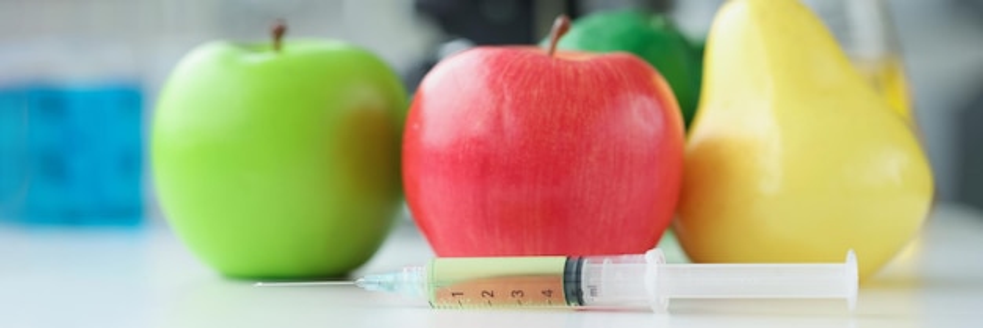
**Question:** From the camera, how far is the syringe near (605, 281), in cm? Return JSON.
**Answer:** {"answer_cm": 57.5}

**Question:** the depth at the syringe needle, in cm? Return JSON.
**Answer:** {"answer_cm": 57.6}

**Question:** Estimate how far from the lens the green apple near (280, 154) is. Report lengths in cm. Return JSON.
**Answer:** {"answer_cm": 63.8}

